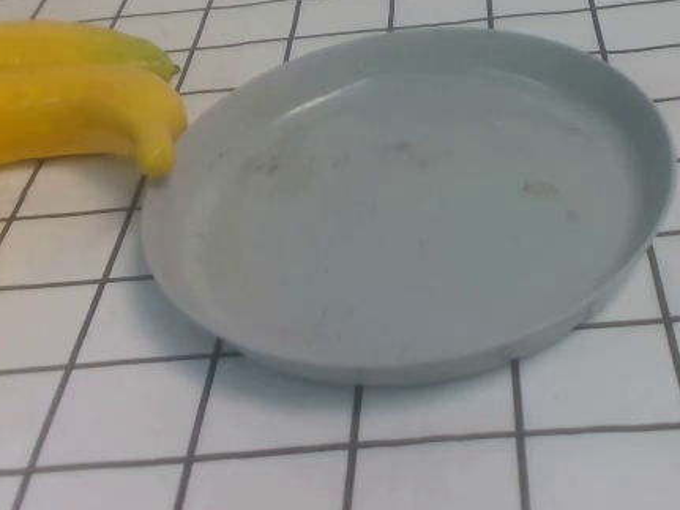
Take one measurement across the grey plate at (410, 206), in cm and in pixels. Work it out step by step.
True size ≈ 18.6 cm
Edge pixels: (146, 245), (674, 169)
Size in pixels = √((674 - 146)² + (245 - 169)²) = 533 px
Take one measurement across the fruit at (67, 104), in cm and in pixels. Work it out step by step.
True size ≈ 3.6 cm
Edge pixels: (66, 153), (68, 65)
Size in pixels = √((68 - 66)² + (153 - 65)²) = 88 px
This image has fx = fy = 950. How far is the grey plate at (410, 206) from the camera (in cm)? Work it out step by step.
Depth = focal length · true size / size in pixels = 950 · 18.6 / 533 = 33.2 cm
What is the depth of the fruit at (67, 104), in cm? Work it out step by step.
Depth = focal length · true size / size in pixels = 950 · 3.6 / 88 = 38.9 cm
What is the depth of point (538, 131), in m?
0.38
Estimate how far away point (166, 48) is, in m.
0.48
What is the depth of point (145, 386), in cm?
30.9
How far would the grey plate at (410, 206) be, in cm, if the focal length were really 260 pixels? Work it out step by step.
Depth = focal length · true size / size in pixels = 260 · 18.6 / 533 = 9.1 cm
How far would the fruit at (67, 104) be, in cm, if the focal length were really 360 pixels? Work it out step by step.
Depth = focal length · true size / size in pixels = 360 · 3.6 / 88 = 14.7 cm
